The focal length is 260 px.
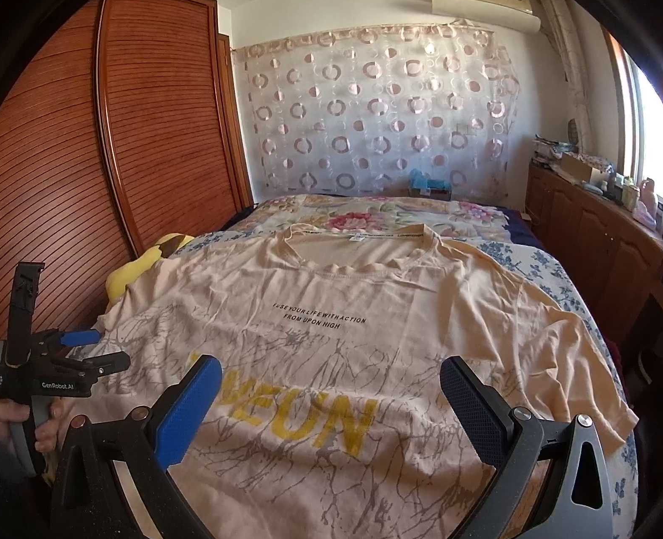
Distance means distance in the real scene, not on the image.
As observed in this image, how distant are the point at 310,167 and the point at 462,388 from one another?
7.263ft

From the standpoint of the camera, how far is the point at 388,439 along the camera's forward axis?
141 millimetres

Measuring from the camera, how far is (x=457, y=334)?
218 millimetres

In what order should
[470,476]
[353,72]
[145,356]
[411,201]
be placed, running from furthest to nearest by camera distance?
[353,72] → [411,201] → [145,356] → [470,476]

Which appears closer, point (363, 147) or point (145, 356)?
point (145, 356)

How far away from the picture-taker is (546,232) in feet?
4.545

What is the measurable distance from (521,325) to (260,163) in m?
2.366

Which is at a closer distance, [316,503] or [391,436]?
[316,503]

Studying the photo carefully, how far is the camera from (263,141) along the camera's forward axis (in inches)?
81.08

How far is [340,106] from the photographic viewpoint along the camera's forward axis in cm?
176.3

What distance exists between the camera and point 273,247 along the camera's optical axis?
398 mm

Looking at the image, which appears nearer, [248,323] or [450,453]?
[450,453]

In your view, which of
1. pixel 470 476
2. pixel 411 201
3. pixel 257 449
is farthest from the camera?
pixel 411 201

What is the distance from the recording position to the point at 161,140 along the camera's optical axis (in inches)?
31.65

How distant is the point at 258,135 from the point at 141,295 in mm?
2121

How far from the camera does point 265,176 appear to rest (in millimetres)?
2229

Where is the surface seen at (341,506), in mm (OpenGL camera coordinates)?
(7, -142, -109)

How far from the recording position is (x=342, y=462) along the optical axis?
135 millimetres

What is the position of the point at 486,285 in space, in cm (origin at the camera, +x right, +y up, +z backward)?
(18.4, -1.6, -27.1)

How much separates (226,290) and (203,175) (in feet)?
3.343

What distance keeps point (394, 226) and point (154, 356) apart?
1.002m

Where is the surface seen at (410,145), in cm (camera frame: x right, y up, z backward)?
(60.4, 96.3, -179.9)

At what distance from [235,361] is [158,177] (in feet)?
3.186
